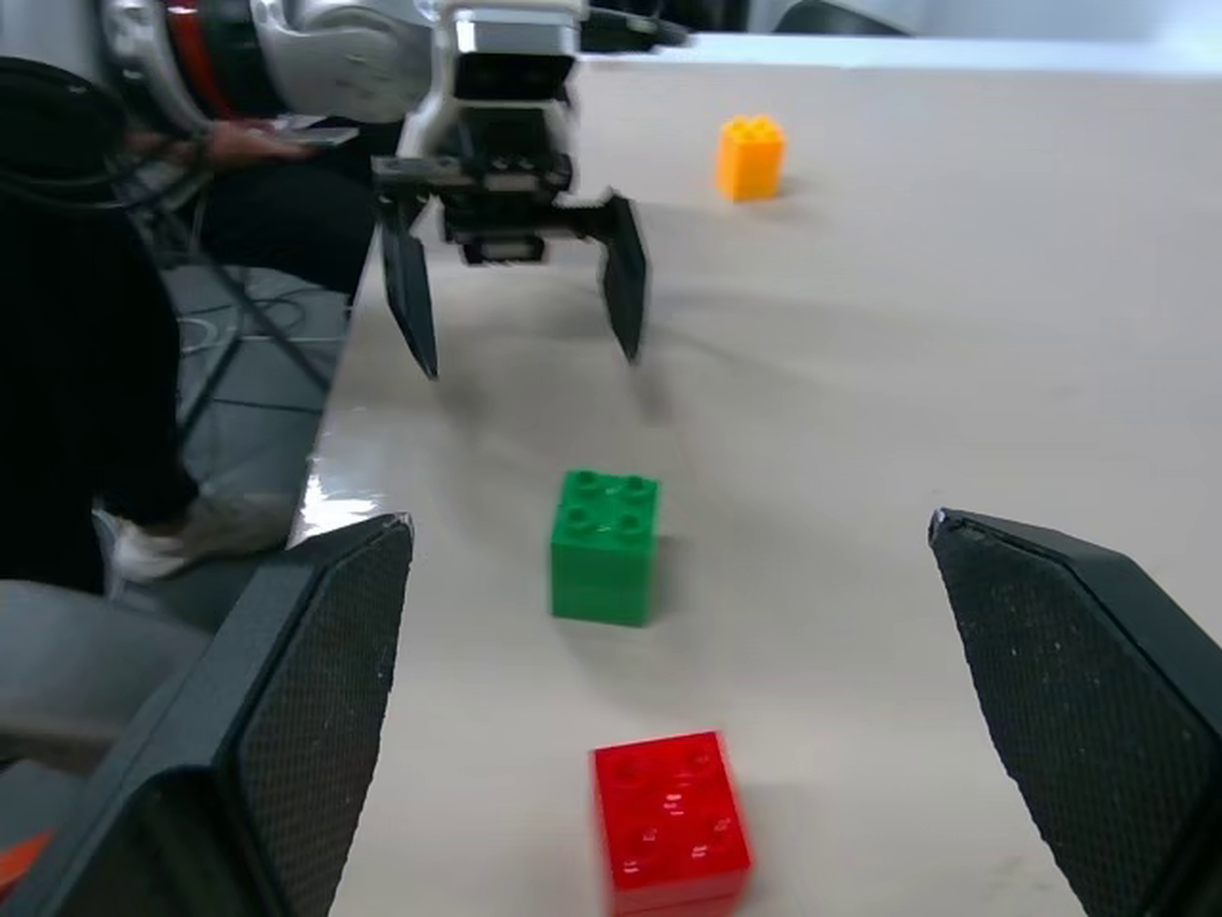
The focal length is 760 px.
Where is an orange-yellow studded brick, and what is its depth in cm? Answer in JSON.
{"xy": [753, 159], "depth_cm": 45.1}
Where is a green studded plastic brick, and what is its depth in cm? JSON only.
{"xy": [606, 545], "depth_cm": 21.4}
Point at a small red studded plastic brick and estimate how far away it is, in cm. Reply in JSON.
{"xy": [665, 820], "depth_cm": 15.8}
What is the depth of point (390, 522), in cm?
9.2
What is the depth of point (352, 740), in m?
0.078
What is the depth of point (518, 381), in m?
0.329
